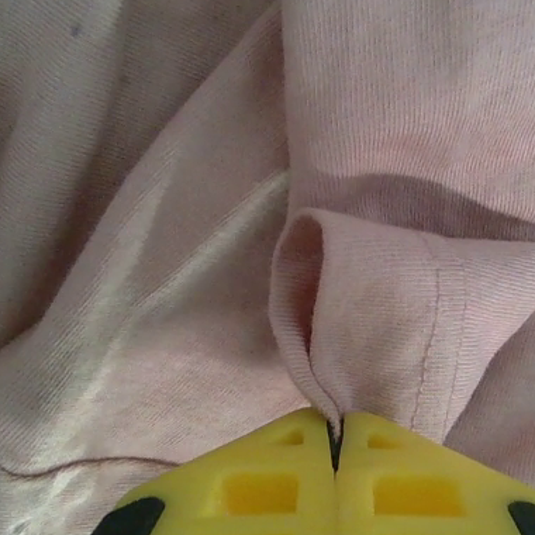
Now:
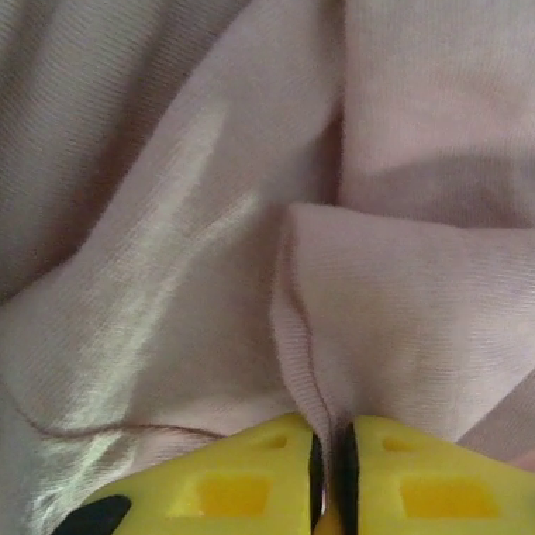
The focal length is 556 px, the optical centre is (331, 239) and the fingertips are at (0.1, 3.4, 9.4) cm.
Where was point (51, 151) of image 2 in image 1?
[12, 244]
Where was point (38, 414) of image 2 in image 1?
[8, 460]
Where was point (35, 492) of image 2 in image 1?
[7, 522]
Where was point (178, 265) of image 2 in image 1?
[124, 328]
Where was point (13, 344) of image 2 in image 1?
out of view
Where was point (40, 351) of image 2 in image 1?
[6, 409]
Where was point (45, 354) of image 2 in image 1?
[11, 411]
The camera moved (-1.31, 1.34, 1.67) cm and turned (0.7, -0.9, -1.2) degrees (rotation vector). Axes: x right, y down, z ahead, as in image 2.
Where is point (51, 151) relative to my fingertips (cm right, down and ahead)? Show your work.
Match in image 1: (12, 244)
Lens distortion: small
With the camera's turn undone = (12, 244) rotated by (-0.7, 0.9, 1.2) degrees = (23, 244)
Disparity in y = 244 − 151 = 93 px
Pixels from centre = 244 − 239 = 5 px
Depth = (focal length × move down − pixels from centre × move ahead) ÷ disparity = (556 × 1.34 − 5 × 1.67) ÷ 93 = (745.04 − 8.35) ÷ 93 = 736.69 ÷ 93 = 7.9 cm
Right of the camera = (x − centre x) × depth ÷ focal length = (51 − 331) × 7.9 ÷ 556 = -4.0 cm
Down from the camera = (y − centre y) × depth ÷ focal length = (151 − 239) × 7.9 ÷ 556 = -1.3 cm
Offset = (right, down, depth) − fingertips = (-4.0, -1.3, 7.9) − (0.1, 3.4, 9.4) = (-4.1, -4.7, -1.5) cm
Between the fingers? no
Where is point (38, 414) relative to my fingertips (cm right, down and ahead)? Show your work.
Match in image 1: (8, 460)
Lens distortion: small
With the camera's turn undone = (8, 460) rotated by (-0.7, 0.9, 1.2) degrees = (13, 459)
Disparity in y = 459 − 414 = 45 px
Pixels from centre = 459 − 239 = 220 px
Depth = (focal length × move down − pixels from centre × move ahead) ÷ disparity = (556 × 1.34 − 220 × 1.67) ÷ 45 = (745.04 − 367.4) ÷ 45 = 377.64 ÷ 45 = 8.4 cm
Right of the camera = (x − centre x) × depth ÷ focal length = (38 − 331) × 8.4 ÷ 556 = -4.4 cm
Down from the camera = (y − centre y) × depth ÷ focal length = (414 − 239) × 8.4 ÷ 556 = 2.6 cm
Offset = (right, down, depth) − fingertips = (-4.4, 2.6, 8.4) − (0.1, 3.4, 9.4) = (-4.5, -0.8, -1.0) cm
Between the fingers? maybe
